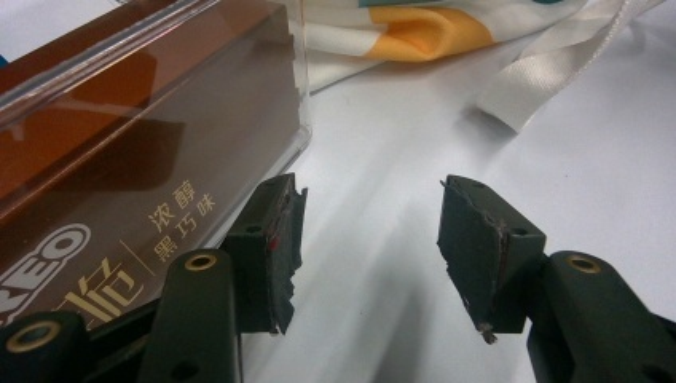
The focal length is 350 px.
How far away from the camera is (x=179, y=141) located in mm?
94

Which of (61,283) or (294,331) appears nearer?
(61,283)

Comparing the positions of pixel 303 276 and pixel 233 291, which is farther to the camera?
pixel 303 276

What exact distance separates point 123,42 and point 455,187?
7.7 centimetres

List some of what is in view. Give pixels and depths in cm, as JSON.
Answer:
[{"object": "brown box", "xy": [118, 160], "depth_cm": 8.0}]

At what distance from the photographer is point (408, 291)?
117 mm

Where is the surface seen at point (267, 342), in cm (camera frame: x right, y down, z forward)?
(-2.2, 4.7, 10.7)

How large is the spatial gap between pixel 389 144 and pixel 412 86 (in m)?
0.044

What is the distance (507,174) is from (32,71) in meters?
0.164

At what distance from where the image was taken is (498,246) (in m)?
0.068

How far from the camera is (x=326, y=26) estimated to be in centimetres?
16.3

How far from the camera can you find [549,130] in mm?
163

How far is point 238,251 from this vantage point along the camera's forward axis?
2.74 inches

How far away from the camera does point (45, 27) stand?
0.221 meters

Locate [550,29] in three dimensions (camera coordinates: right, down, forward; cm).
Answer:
(13.0, -9.8, 20.7)

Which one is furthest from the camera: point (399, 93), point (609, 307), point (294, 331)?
point (399, 93)

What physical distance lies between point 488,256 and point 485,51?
0.167 m

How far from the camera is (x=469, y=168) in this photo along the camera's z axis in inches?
5.87
